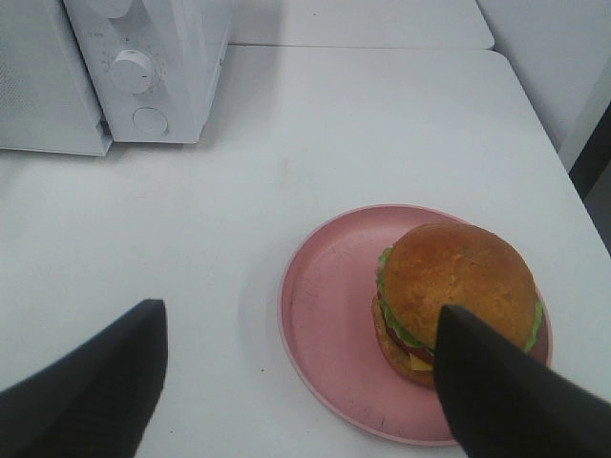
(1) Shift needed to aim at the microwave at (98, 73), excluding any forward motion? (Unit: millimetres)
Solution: 190mm to the left / 32mm up
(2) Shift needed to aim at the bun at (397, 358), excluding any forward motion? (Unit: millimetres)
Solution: 68mm to the right / 145mm down
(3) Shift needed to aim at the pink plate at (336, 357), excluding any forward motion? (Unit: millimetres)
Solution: 27mm to the right / 161mm down
